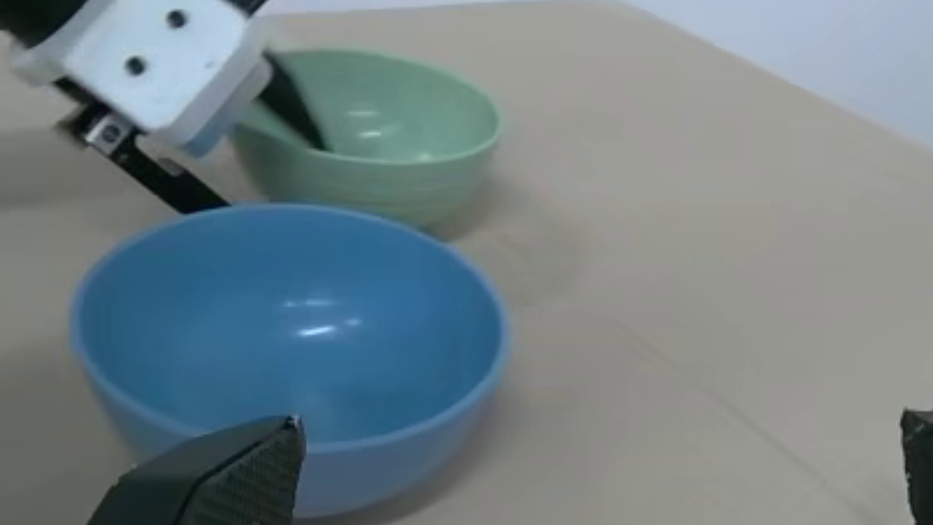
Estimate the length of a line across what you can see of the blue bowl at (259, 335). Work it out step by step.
True span ~ 12.4 cm
Opposite edges: (89, 271), (480, 420)
Apparent span = sqrt((480 - 89)**2 + (420 - 271)**2) = 418 px
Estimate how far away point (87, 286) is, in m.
0.264
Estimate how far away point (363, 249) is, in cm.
34.2
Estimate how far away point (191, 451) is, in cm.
8.4
